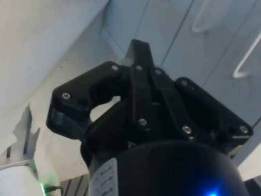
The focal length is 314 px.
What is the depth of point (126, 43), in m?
0.51
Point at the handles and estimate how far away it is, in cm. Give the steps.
Location: (209, 2)
Endpoints: (204, 0), (228, 11)
Apparent span = sqrt((228 - 204)^2 + (11 - 0)^2) = 26 px
True span: about 2.8 cm
Distance = focal length * true span / apparent span = 314 * 2.8 / 26 = 33.8 cm
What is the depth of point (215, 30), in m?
0.35
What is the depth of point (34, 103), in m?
0.64
